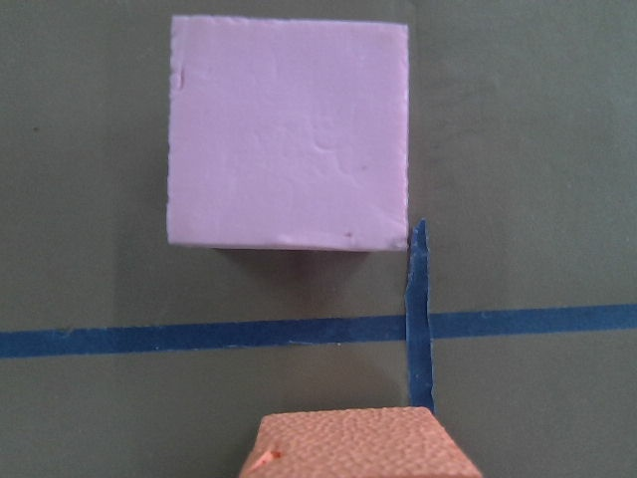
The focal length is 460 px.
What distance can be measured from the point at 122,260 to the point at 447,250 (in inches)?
4.77

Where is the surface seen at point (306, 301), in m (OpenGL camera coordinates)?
(-0.005, -0.022, -0.172)

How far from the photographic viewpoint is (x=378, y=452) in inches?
4.88

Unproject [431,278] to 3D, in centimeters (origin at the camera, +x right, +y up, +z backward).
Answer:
(4.3, -1.4, -17.4)

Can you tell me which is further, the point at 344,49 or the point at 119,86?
the point at 119,86

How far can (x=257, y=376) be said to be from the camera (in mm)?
171

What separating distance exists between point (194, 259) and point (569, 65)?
162mm

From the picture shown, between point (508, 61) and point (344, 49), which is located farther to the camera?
point (508, 61)

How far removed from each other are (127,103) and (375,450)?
0.479 ft

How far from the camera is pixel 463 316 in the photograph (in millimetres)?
174

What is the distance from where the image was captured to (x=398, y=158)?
0.379 feet

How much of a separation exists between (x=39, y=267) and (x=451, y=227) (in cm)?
15.4

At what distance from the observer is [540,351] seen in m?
0.175

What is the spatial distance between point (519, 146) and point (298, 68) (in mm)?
103

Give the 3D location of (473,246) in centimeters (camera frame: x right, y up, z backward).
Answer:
(5.9, -0.2, -17.6)

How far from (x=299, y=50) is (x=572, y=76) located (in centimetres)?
12.3

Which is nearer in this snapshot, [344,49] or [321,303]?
[344,49]

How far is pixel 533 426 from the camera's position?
17.4cm

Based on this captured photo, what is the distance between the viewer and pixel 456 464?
0.385 ft

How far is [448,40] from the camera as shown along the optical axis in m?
0.177

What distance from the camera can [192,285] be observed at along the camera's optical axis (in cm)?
17.1
